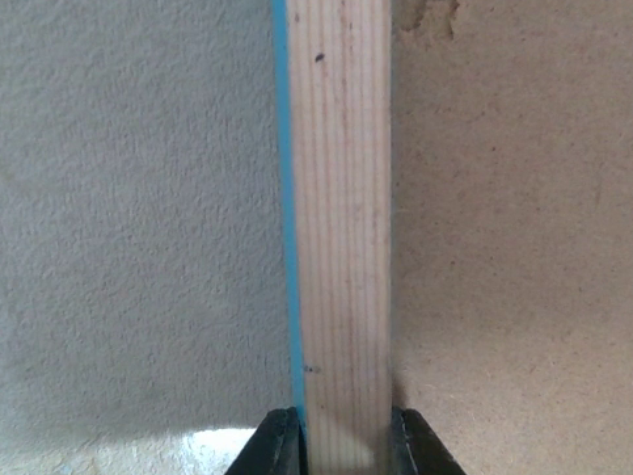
Report the depth value at the surface at column 165, row 441.
=> Approximately 9.9cm
Report the depth value at the surface at column 425, row 138.
=> Approximately 8.5cm
Report the depth value at the surface at column 288, row 243.
=> Approximately 8.1cm
Report the depth value at the surface at column 341, row 70.
=> Approximately 6.5cm
